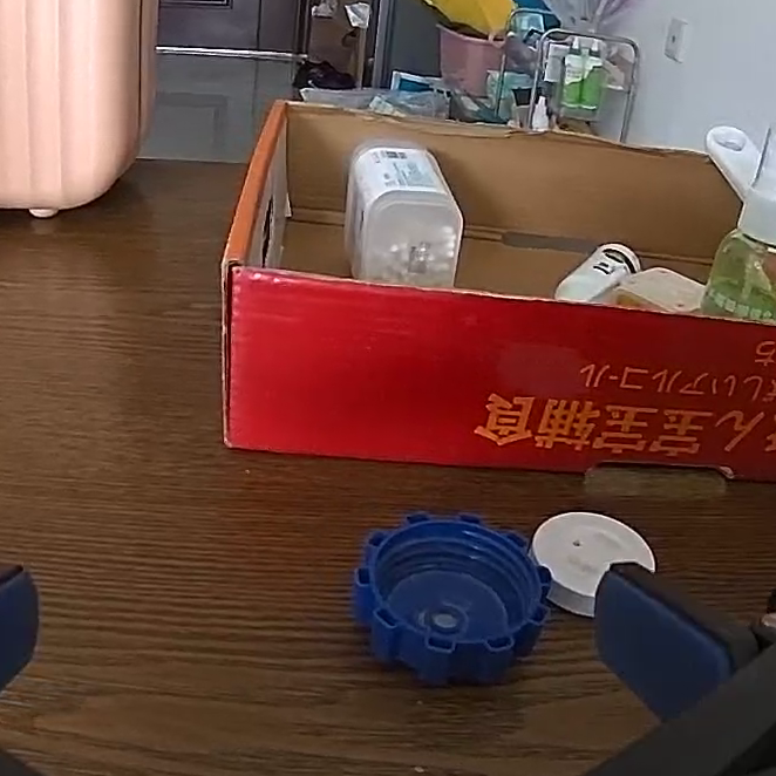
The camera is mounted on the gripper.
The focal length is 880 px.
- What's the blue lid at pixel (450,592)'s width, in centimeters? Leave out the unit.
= 5
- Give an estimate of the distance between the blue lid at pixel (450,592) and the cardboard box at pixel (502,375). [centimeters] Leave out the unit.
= 8
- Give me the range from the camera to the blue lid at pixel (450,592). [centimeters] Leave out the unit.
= 23
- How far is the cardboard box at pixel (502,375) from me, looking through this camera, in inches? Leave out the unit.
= 11
